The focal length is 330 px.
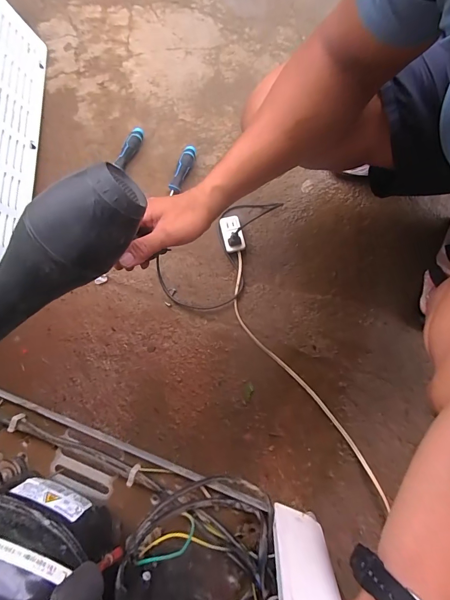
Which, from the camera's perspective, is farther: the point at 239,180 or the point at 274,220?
the point at 274,220

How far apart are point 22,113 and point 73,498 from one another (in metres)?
0.799

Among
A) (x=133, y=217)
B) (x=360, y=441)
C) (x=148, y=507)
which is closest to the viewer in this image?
(x=133, y=217)

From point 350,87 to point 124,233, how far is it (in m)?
0.288

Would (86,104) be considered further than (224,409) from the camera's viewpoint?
Yes

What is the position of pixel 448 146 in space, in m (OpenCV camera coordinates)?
(0.288, -0.202, 0.400)

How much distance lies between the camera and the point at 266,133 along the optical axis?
353 millimetres

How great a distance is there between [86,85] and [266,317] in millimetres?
738

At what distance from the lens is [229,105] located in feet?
2.536

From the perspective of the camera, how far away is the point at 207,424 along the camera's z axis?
0.716m

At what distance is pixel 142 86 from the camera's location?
2.570ft

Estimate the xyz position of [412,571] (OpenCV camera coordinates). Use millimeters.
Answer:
(141, 198, 285)

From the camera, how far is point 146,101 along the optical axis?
0.783 metres

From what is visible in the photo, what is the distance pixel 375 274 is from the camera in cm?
72.7

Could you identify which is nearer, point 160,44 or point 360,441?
point 360,441

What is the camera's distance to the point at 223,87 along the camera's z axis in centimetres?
77.1

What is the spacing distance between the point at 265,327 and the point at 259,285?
0.091 meters

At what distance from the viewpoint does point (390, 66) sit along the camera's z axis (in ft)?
1.035

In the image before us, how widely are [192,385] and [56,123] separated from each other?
2.330 feet

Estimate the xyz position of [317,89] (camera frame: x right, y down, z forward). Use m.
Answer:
(0.100, -0.229, 0.327)

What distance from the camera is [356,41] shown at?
29.7 centimetres

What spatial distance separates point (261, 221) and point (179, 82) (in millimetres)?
425

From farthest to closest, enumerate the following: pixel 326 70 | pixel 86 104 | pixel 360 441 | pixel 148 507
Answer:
pixel 86 104 > pixel 360 441 > pixel 148 507 > pixel 326 70
